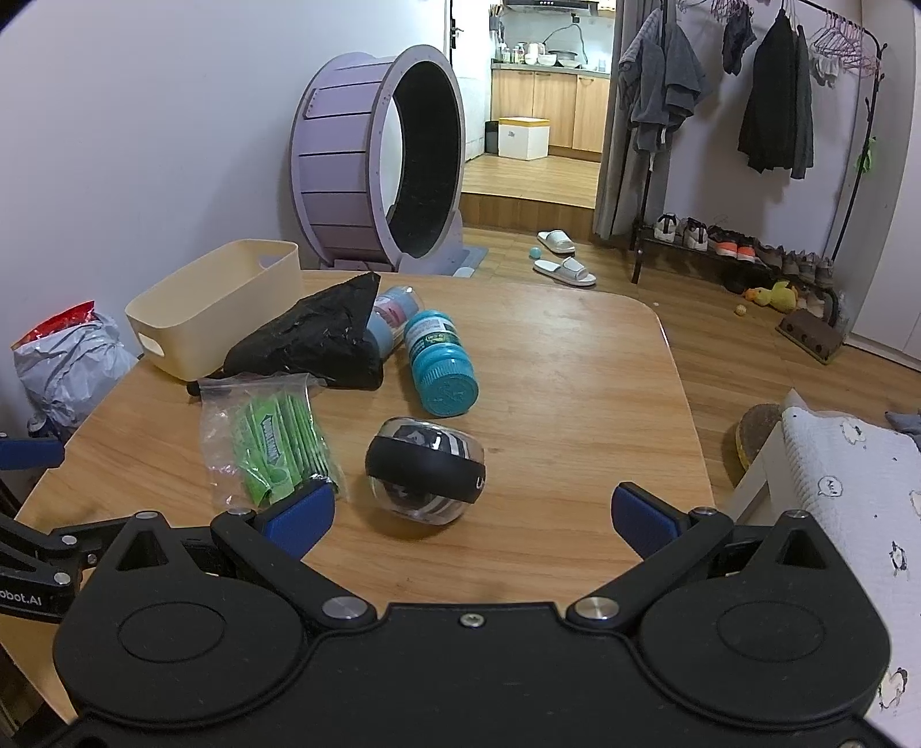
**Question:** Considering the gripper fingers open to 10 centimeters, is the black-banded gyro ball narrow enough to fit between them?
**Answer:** yes

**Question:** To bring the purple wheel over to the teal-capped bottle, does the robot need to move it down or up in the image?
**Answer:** down

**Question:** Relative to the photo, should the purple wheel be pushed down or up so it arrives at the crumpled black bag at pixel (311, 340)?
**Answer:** down

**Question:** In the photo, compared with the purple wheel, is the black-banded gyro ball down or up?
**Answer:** down

